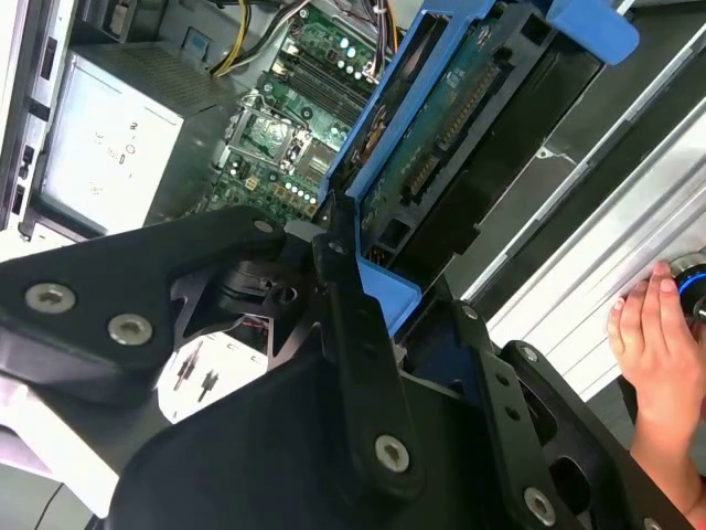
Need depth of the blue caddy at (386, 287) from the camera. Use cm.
approximately 12.2 cm

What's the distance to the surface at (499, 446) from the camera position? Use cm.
approximately 7.8 cm

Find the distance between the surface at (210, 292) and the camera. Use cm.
approximately 10.3 cm

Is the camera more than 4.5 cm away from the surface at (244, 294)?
yes

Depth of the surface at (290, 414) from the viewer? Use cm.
approximately 7.3 cm

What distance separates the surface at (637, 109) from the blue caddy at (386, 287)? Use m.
approximately 0.229 m

